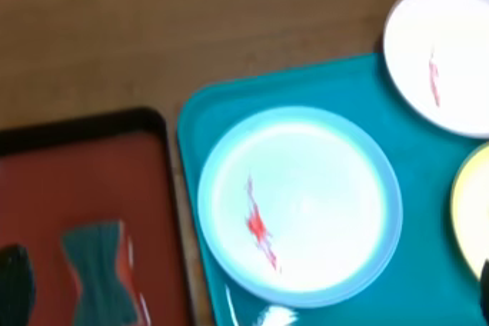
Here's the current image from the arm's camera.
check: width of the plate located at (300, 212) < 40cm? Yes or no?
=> Yes.
